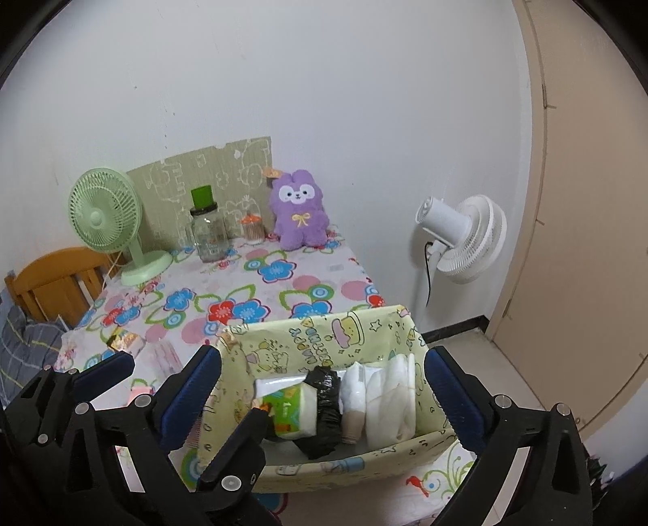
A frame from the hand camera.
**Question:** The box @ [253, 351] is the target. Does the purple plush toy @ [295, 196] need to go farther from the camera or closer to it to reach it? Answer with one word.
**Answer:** closer

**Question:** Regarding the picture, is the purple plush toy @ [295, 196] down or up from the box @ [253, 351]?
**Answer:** up

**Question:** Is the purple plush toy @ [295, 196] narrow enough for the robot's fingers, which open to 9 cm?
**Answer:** No

